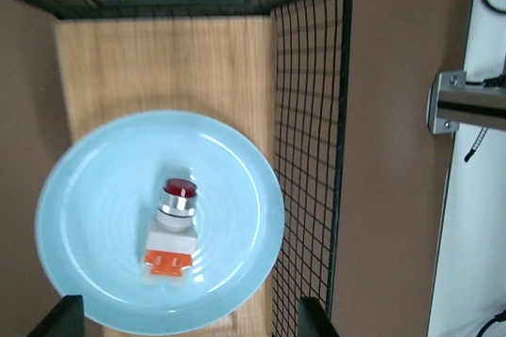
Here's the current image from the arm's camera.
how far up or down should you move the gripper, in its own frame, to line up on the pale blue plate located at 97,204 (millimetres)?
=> Up: 34 millimeters.
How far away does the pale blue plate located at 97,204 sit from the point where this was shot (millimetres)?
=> 272 millimeters.
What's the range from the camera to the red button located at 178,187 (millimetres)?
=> 258 millimeters.
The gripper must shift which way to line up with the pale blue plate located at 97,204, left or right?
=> Left.
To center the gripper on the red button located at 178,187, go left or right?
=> Left.
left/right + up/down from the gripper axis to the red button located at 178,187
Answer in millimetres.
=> Left: 15 millimeters; up: 48 millimeters.
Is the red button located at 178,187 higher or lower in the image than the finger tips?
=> Higher.
